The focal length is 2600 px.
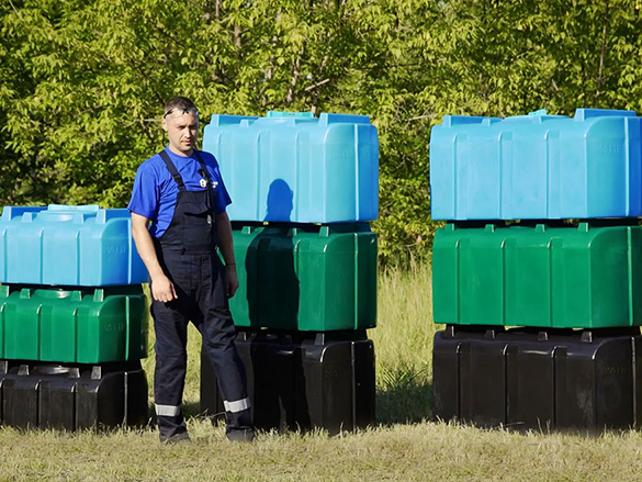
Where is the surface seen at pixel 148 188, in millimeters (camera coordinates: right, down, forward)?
(-888, -271, 13392)

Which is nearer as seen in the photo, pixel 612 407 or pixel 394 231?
pixel 612 407

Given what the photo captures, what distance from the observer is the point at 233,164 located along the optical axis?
49.3ft

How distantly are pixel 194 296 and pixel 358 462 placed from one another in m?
1.72

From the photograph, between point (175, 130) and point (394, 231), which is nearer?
point (175, 130)

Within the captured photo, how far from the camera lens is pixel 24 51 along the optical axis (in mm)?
34535

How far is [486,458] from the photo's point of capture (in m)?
12.6

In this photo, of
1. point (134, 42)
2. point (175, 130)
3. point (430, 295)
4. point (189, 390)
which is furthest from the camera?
point (134, 42)

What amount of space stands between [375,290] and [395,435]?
1.09 m

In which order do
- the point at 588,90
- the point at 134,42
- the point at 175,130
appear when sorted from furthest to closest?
the point at 588,90 → the point at 134,42 → the point at 175,130

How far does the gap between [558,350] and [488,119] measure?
1.71 m

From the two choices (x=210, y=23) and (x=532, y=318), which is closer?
(x=532, y=318)

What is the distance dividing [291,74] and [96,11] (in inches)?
101

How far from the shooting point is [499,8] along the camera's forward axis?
119ft

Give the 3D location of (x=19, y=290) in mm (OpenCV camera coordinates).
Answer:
(-1782, 292, 15346)

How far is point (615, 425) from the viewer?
543 inches

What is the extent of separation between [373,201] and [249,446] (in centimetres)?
198

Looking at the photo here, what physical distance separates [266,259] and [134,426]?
121cm

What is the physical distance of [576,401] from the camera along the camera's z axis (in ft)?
45.3

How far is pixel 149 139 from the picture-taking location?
107ft

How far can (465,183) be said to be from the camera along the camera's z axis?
14773 millimetres

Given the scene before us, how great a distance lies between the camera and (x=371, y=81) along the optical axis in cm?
3462

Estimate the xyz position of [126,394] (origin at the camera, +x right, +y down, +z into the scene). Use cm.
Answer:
(-109, 86, 1462)
